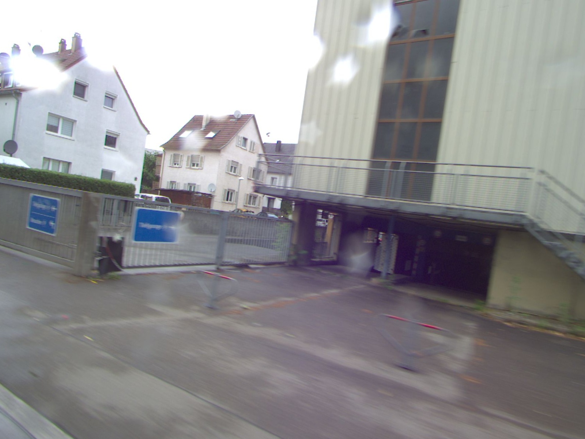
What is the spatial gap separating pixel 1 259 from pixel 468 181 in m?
11.1

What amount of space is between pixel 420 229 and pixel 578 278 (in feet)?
26.5

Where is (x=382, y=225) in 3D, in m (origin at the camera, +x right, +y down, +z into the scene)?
(4.37, 0.27, 17.60)

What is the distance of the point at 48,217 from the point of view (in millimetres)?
7219

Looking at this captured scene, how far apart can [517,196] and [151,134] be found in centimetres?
2814

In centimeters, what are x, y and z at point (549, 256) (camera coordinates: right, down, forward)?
(641, 90, 902)

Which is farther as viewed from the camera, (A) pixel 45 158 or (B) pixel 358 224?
(A) pixel 45 158

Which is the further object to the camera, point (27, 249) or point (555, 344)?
point (27, 249)

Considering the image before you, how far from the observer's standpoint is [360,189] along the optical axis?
37.7ft

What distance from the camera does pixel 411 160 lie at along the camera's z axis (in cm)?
1088

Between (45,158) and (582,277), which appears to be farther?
(45,158)

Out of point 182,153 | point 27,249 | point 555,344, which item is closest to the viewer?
point 555,344

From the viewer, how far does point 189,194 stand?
117 ft

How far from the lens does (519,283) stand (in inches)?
315

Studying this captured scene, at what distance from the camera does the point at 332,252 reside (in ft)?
52.5

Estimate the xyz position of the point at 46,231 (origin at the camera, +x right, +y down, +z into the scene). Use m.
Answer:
(-4.98, 0.23, 7.26)

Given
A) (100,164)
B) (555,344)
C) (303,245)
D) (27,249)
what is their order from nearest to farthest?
(555,344) < (27,249) < (303,245) < (100,164)

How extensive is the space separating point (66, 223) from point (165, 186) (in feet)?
110

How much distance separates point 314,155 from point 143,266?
275 inches

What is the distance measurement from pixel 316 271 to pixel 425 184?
4506 mm

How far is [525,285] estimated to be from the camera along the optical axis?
922 cm

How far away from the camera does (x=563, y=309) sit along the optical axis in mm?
8695

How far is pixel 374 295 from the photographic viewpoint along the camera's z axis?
9.17 m
